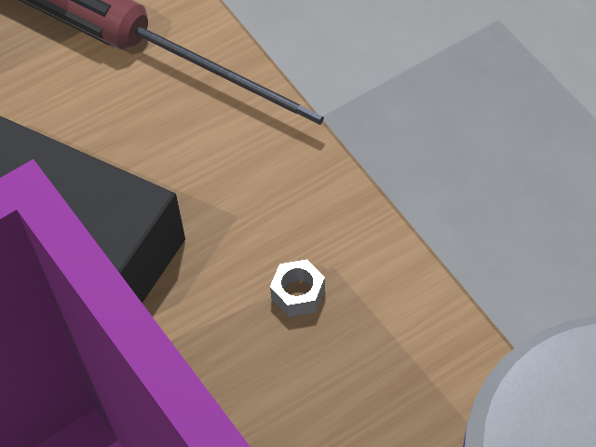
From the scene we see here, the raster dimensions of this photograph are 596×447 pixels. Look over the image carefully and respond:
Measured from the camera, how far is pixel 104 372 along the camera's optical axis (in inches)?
13.99

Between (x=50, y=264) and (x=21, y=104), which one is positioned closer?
(x=50, y=264)

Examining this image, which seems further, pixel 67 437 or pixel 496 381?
pixel 67 437

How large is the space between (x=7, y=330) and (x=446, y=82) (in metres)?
1.16

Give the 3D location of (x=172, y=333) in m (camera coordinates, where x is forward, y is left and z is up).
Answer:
(0.447, 0.042, -0.037)

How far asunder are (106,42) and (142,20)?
0.02 meters

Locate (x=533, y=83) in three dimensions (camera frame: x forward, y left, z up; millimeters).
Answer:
(1485, -261, 155)

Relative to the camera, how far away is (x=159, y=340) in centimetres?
31.0

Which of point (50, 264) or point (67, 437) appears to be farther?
point (67, 437)

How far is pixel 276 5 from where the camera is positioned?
1561mm

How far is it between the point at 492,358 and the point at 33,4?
0.22 m

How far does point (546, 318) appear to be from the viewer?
1326 mm

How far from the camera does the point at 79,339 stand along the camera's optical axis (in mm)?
365

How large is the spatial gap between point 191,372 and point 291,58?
1.23 m

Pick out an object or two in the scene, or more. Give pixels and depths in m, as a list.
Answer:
- nut (292, 275): 0.452 m

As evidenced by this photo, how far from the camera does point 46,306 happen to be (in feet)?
1.22

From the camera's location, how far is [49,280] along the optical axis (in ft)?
1.15

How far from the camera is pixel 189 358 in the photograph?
44.2cm
